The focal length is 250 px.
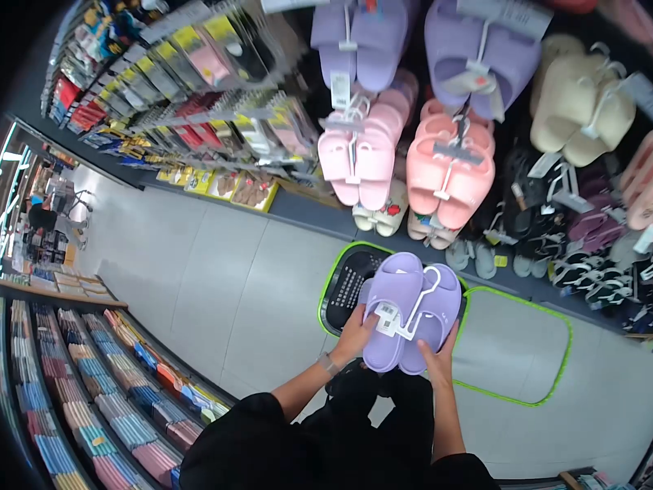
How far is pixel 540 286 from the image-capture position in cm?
94.6

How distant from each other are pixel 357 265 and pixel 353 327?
62.0cm

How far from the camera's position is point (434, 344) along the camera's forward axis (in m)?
0.462

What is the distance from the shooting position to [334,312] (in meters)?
0.994

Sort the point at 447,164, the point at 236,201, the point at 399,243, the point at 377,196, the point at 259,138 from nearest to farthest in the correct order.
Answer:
1. the point at 447,164
2. the point at 377,196
3. the point at 259,138
4. the point at 399,243
5. the point at 236,201

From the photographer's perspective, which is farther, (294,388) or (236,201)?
(236,201)

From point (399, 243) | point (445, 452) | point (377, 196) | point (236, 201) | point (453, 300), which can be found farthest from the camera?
point (236, 201)

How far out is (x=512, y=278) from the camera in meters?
1.010

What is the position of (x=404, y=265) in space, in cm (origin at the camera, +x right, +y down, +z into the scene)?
(16.7, 4.3, 51.4)

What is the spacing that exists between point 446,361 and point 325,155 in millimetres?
561

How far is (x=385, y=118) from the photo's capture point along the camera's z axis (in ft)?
1.941

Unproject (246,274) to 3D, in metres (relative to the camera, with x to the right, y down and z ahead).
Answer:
(-0.524, 0.185, 1.558)

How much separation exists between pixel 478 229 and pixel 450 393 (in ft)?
2.264

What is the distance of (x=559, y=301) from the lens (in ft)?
2.920

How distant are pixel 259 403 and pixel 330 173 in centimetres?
55.3

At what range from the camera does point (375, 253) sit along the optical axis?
1.003 metres

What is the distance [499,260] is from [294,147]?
1.056m

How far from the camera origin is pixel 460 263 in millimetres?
1043

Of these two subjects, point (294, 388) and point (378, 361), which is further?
point (378, 361)

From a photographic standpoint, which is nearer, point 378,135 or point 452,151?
point 452,151

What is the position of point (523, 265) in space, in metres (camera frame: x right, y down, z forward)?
(1.000, 0.090, 0.980)

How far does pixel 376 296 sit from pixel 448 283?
16.5cm

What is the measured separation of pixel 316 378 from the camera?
0.435 metres
